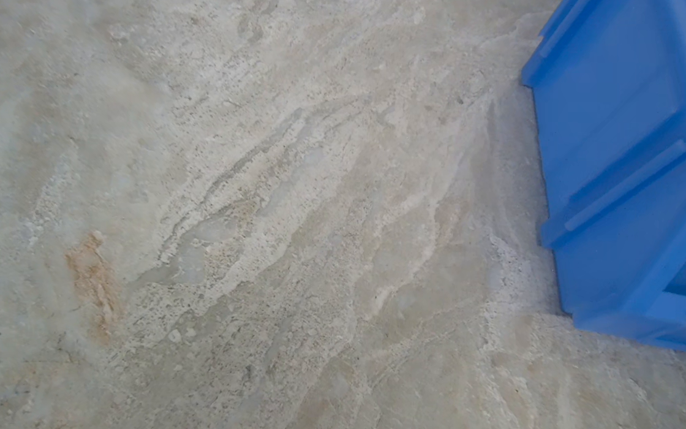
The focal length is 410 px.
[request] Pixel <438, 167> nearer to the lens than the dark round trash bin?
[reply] There isn't a dark round trash bin in this view.
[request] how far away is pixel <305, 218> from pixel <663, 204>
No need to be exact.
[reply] 177 mm
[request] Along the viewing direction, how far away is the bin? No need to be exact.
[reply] 212 mm
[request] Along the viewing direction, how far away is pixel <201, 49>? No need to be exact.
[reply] 288 mm
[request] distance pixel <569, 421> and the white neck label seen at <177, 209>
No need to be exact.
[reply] I can't tell, because I don't see any white neck label.
